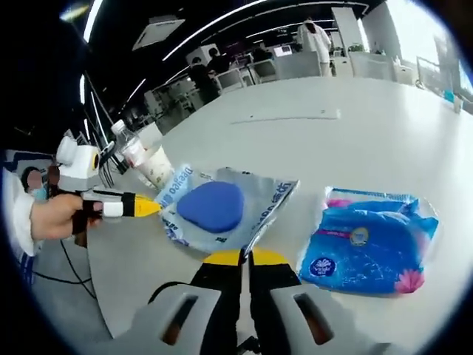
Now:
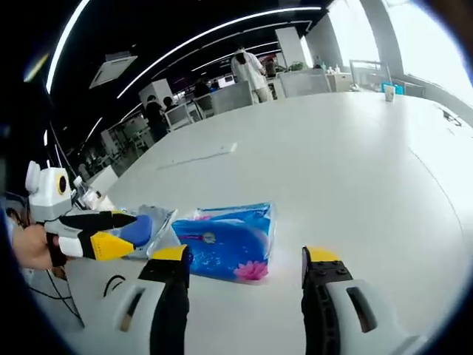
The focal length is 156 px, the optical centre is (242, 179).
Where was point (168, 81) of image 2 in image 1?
[218, 46]
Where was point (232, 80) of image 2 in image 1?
[289, 50]
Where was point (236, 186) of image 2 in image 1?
[368, 163]
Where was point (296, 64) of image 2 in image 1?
[356, 46]
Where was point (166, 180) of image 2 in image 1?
[249, 138]
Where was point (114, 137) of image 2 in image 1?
[157, 97]
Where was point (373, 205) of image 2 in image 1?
out of view
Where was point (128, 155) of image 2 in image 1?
[173, 115]
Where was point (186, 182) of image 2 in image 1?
[287, 144]
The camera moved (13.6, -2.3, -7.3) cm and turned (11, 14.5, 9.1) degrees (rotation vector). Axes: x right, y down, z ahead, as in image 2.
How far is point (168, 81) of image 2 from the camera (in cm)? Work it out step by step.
Same point in image 1: (218, 46)
Lens distortion: too large to triangulate
Depth ≈ 419.1 cm
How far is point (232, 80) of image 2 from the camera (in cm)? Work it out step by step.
Same point in image 1: (289, 50)
Lens distortion: too large to triangulate
Depth ≈ 278.6 cm
